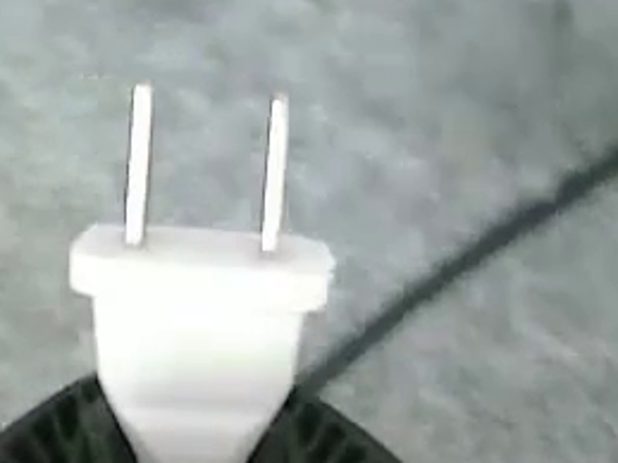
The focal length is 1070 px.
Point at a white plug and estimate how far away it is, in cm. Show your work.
Location: (199, 309)
Opposite edges: (94, 310), (293, 376)
Span in pixels = √((293 - 94)² + (376 - 310)²) = 210 px
Real span ≈ 2.3 cm
Distance from the camera = focal length · real span / span in pixels = 1070 · 2.3 / 210 = 11.7 cm
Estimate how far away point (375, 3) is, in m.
0.23
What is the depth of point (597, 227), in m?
0.24
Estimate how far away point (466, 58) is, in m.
0.23
